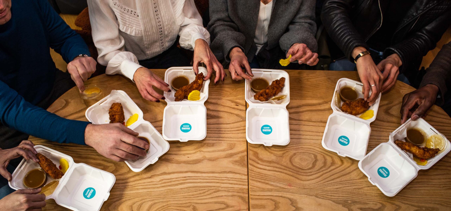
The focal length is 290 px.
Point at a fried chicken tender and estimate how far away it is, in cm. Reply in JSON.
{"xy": [417, 149], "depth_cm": 87.5}
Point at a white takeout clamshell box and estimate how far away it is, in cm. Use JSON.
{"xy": [137, 126], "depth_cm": 92.4}
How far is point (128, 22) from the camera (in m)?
1.052
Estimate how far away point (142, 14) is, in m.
1.056
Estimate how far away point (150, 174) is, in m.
0.856
